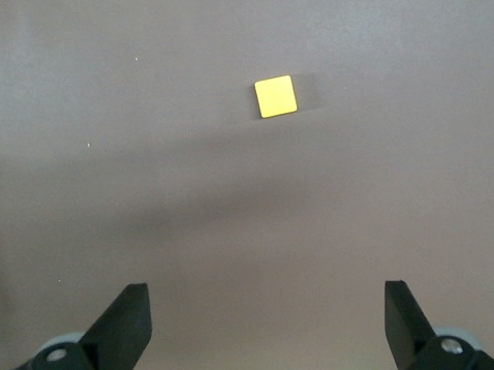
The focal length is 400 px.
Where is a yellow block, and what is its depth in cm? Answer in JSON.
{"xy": [276, 97], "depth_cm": 55.7}
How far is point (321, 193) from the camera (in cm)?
62.3
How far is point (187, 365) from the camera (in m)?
0.681
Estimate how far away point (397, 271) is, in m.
0.641
